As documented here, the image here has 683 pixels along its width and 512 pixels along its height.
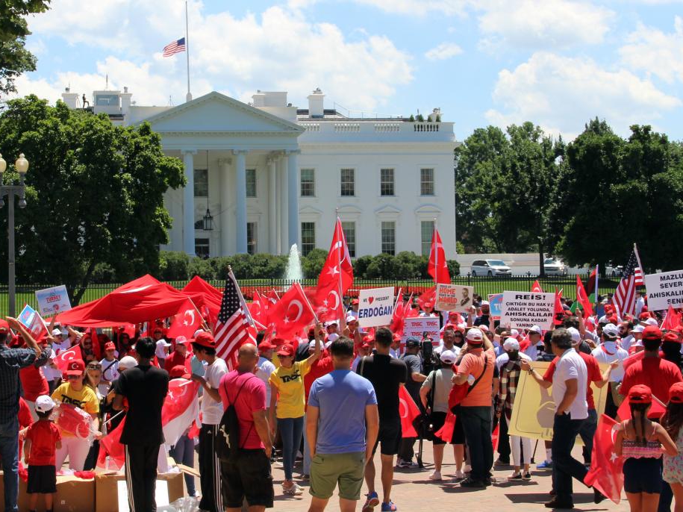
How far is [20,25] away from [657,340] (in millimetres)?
9082

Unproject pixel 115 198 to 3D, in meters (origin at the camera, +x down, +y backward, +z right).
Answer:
(-2.18, -39.51, -8.64)

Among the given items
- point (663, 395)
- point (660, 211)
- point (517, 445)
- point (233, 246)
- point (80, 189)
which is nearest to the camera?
point (663, 395)

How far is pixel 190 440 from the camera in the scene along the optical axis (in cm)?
1101

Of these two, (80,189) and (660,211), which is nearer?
(80,189)

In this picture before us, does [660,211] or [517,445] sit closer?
[517,445]

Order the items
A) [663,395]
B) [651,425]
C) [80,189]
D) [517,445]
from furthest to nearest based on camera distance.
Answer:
1. [80,189]
2. [517,445]
3. [663,395]
4. [651,425]

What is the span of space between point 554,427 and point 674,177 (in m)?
45.2

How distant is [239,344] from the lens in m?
11.4

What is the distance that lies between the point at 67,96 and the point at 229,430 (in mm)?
63169

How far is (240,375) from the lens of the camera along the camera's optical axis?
325 inches

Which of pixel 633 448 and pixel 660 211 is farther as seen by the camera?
pixel 660 211

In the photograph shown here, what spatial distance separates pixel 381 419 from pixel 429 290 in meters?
15.9

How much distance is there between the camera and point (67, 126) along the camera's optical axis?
130 ft

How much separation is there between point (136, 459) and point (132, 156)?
33229 mm

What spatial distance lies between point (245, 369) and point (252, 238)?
5672 centimetres

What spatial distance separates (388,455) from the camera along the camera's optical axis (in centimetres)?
954

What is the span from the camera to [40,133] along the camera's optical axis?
38.9 m

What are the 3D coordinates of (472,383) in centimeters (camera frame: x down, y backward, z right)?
(131, -1061, 134)

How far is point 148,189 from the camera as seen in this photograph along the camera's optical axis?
4078 centimetres

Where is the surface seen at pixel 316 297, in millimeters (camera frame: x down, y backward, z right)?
(711, -17723, -422)

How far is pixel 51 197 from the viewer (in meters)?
39.0

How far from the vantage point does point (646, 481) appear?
7.67 metres
